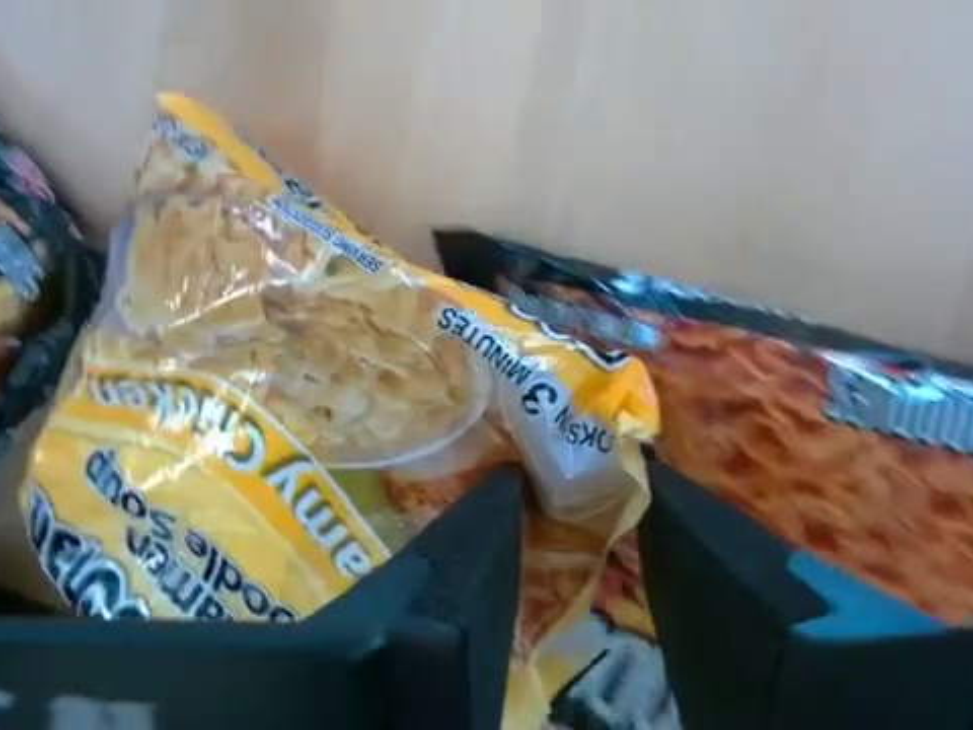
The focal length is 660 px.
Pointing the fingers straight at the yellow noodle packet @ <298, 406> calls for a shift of 4.5cm to the left and 1.3cm up.
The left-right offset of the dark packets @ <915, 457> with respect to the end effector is 5.8cm to the right.
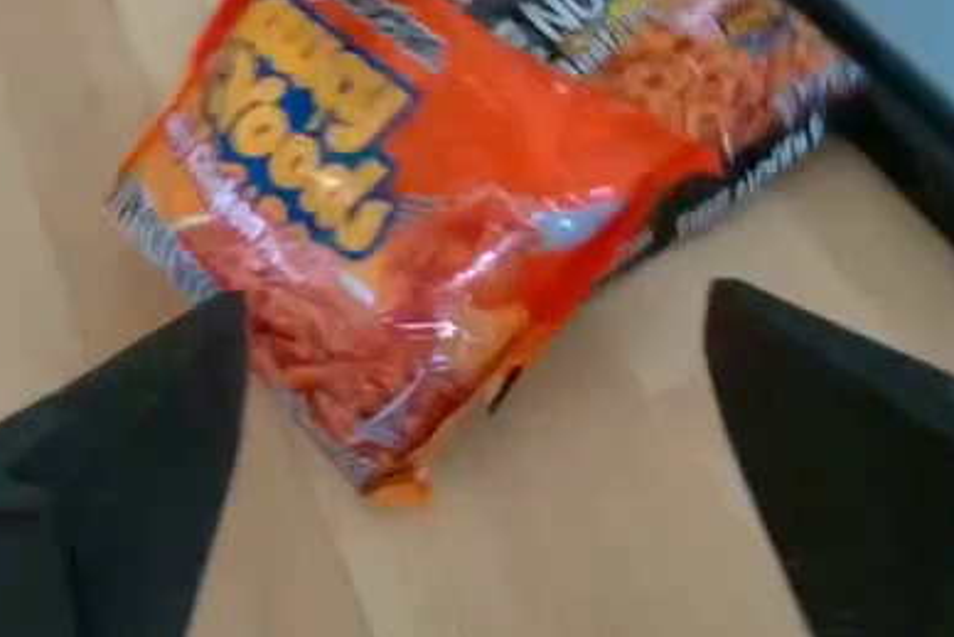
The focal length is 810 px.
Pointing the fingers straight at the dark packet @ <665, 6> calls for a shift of 6.7cm to the right and 2.8cm up.
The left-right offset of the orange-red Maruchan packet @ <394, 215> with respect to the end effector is 1.1cm to the left.
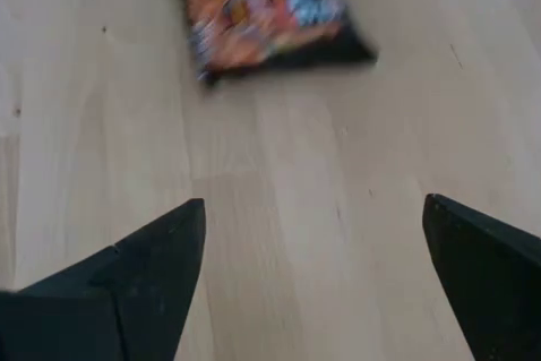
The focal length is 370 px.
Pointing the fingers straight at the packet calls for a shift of 2.1cm to the left and 6.5cm up.
